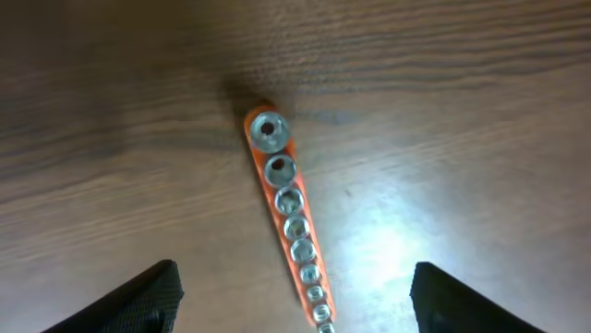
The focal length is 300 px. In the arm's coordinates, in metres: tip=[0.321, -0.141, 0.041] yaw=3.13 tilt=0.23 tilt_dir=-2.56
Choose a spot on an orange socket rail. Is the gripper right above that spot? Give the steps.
Orange socket rail: at (306, 206)
Spot straight below the gripper: (275, 219)
Gap right in the picture ~ 0.015 m
Gap up in the picture ~ 0.001 m
Picture right, in the arm's axes = (cos(yaw), sin(yaw)) = (cos(3.13), sin(3.13)) = (-1.000, 0.012)
Picture up, in the arm's axes = (-sin(yaw), cos(yaw)) = (-0.012, -1.000)
Move = gap right * picture right + gap up * picture up = 0.015 * (-1.000, 0.012) + 0.001 * (-0.012, -1.000) = (-0.015, -0.001) m
Target = tip + move = (0.321, -0.141) + (-0.015, -0.001) = (0.306, -0.142) m
Length of the move = sqrt((-0.015)**2 + (-0.001)**2) = 0.015 m
Lined up (within 0.02 m)? 0.015 < 0.02, so yes
